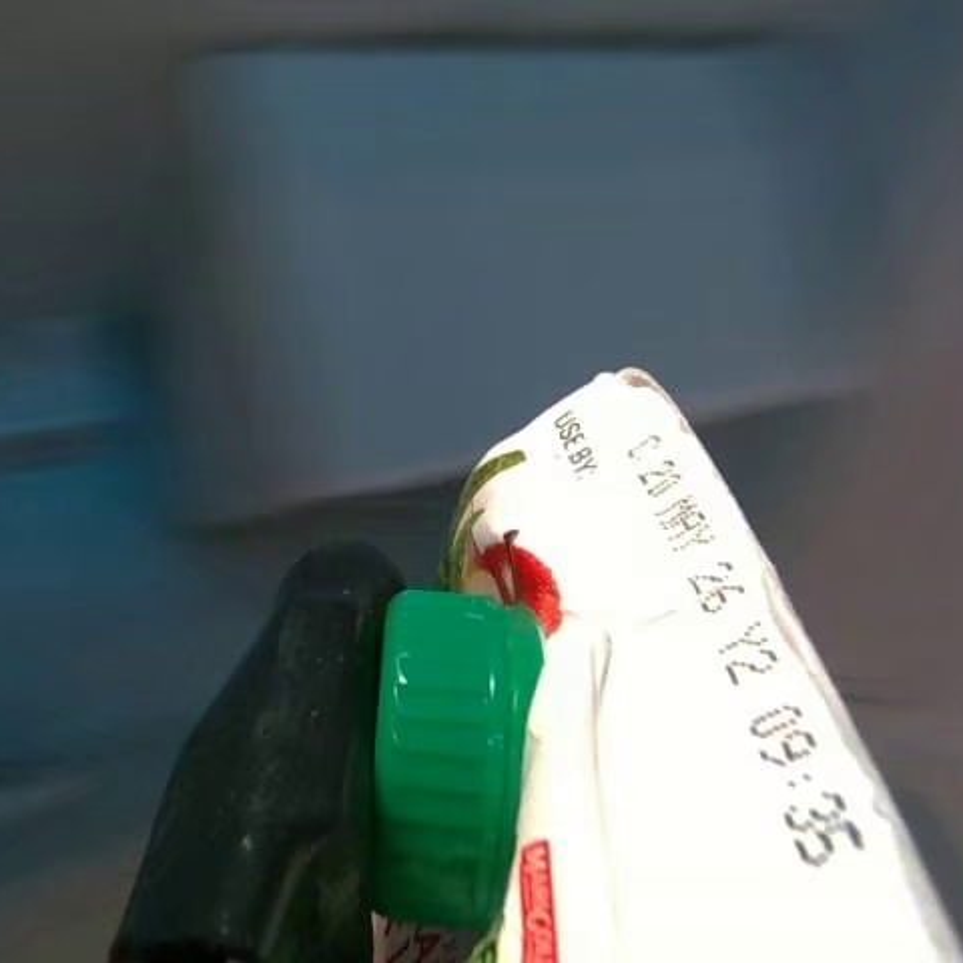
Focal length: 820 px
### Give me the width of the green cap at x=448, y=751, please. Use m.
0.012 metres.

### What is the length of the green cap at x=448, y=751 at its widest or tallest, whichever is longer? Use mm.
27 millimetres.

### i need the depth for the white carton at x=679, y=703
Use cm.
6.4 centimetres.

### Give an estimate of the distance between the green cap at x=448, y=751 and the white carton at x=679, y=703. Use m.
0.019 metres.

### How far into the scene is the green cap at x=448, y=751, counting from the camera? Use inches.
2.5 inches.

